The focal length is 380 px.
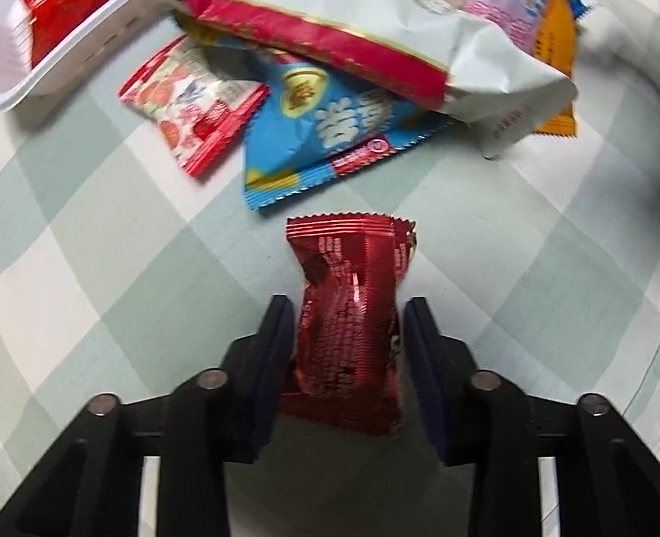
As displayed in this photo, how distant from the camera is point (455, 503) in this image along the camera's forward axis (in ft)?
0.371

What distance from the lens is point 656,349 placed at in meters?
0.107

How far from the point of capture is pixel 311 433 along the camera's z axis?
0.120 metres

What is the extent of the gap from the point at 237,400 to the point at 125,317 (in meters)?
0.081

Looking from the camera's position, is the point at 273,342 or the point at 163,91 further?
the point at 163,91

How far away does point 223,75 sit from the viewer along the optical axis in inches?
5.16

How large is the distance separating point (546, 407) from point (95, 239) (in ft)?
0.544

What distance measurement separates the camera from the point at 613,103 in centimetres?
13.5

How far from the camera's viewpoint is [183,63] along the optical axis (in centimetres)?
13.6

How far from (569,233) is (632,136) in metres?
0.071

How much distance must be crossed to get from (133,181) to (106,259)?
3.4 centimetres

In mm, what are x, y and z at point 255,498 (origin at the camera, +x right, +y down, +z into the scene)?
(-27, 84, 116)

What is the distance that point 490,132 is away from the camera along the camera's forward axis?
0.403ft

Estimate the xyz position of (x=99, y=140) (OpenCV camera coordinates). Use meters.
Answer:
(-0.109, -0.055, 0.145)

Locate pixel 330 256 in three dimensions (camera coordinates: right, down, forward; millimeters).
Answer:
(0, -4, 118)

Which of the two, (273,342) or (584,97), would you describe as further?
(584,97)

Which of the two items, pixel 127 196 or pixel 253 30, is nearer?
pixel 253 30

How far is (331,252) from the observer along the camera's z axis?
0.118 meters

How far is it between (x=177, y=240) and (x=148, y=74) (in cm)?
7.8

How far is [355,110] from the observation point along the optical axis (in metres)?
0.114

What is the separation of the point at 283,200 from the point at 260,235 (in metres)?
0.015
